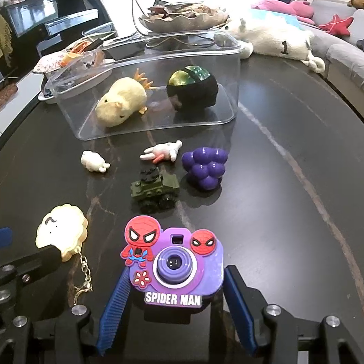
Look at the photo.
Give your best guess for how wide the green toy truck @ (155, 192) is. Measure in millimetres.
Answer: Approximately 40mm.
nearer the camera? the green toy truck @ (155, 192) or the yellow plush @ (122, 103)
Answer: It's the green toy truck.
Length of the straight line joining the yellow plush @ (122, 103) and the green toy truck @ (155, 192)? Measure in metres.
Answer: That's roughly 0.13m.
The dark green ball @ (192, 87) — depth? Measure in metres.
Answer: 0.20m or so.
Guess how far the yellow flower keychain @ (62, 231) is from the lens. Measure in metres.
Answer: Its depth is about 0.17m.
